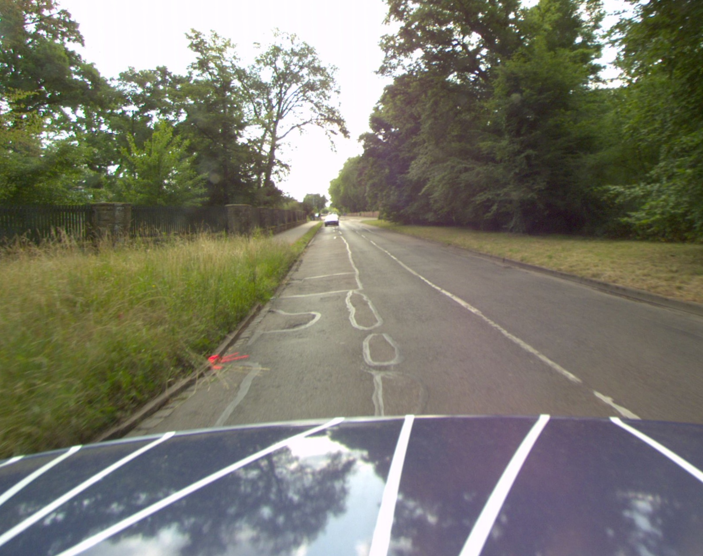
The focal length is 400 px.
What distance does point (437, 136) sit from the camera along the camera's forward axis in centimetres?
2129

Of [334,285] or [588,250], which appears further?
[588,250]

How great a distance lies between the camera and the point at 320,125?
47796 millimetres

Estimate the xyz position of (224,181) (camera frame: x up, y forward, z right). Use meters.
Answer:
(7.02, 29.82, -8.86)

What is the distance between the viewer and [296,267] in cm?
1426

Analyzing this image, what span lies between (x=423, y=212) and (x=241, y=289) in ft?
89.4

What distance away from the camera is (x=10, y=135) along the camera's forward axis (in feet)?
52.0

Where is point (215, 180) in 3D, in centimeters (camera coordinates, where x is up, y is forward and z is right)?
(711, 2983, -951)

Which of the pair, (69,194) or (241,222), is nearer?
(69,194)

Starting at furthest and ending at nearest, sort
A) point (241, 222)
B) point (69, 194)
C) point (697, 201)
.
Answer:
point (241, 222) > point (69, 194) > point (697, 201)

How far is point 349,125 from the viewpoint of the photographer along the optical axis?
48365 millimetres

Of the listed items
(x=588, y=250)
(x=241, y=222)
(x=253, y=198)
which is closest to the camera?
(x=588, y=250)

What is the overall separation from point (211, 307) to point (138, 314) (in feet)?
2.66

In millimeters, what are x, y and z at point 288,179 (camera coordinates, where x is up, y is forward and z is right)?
(12065, 49523, -7386)

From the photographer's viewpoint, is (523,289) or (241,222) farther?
(241,222)

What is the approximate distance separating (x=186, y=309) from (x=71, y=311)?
48.2 inches

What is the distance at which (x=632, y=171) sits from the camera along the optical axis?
13.1 m

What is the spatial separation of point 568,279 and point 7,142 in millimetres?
19901

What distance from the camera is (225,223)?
20.7m

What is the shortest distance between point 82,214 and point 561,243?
57.2 ft

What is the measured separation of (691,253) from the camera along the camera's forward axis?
10.2m

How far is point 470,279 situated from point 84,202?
1513 cm

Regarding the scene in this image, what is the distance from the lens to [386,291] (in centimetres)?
873
